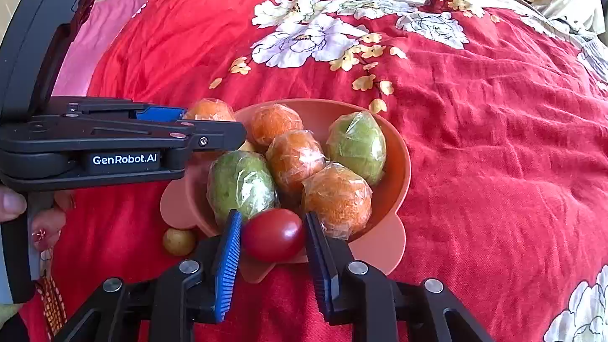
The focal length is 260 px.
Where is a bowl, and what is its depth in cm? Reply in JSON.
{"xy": [378, 245], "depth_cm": 11.4}
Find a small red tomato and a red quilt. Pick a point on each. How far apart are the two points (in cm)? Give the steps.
Small red tomato: pixel (274, 235), depth: about 10.4 cm
Red quilt: pixel (448, 67), depth: about 19.9 cm
Gap in the image plane: about 21.1 cm
Depth gap = 19.9 - 10.4 = 9.5 cm
Straight-line distance = sqrt(gap in the image plane^2 + depth gap^2) = sqrt(21.1^2 + 9.5^2) = 23.1 cm
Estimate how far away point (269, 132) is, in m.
0.180
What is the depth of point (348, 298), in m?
0.066
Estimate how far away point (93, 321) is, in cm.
4.7
